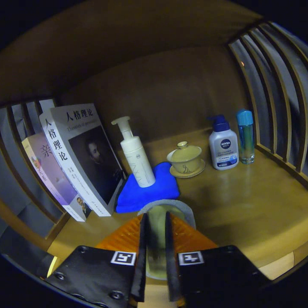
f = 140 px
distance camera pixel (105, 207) around 246 millimetres
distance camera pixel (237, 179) around 243 millimetres
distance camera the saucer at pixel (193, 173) around 294 millimetres
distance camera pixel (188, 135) around 353 millimetres
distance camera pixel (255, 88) around 233 millimetres
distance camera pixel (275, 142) around 223 millimetres
